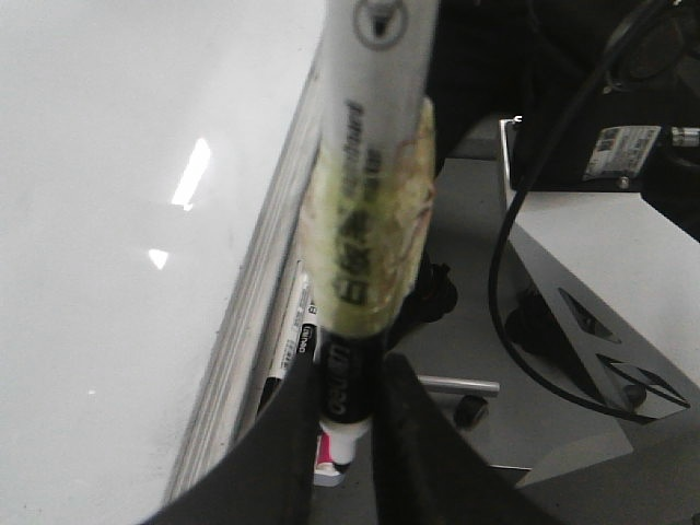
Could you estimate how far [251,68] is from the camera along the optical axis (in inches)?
12.64

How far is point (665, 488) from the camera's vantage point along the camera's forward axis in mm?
419

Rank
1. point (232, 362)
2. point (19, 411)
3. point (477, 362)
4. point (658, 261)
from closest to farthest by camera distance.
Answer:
point (19, 411), point (232, 362), point (658, 261), point (477, 362)

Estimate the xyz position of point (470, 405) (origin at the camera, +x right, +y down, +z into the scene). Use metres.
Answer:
(0.236, 0.323, 1.064)

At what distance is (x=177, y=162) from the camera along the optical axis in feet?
0.842

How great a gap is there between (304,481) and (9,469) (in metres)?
0.139

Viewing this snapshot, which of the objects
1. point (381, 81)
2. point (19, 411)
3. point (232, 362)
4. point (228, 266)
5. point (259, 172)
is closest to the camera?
point (381, 81)

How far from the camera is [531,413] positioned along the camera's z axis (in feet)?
3.593

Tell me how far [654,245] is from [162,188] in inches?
13.54

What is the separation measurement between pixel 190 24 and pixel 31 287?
0.177 meters

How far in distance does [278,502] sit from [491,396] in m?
1.100

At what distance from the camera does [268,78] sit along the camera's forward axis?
32.7 cm

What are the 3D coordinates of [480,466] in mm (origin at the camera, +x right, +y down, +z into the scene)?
(18, 30, 73)

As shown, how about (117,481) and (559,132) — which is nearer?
(117,481)

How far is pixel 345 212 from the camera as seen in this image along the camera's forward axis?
0.082m

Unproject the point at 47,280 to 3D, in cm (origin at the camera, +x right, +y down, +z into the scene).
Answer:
(-11.0, 1.5, 19.8)

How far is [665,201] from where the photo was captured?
0.430 metres

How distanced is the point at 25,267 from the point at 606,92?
32.8 centimetres

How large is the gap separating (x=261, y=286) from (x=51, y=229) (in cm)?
8.7

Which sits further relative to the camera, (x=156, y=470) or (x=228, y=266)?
(x=228, y=266)

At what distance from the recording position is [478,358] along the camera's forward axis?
1172mm

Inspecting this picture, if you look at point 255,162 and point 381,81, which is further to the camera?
point 255,162

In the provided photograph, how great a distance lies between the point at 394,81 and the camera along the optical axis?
7.2cm
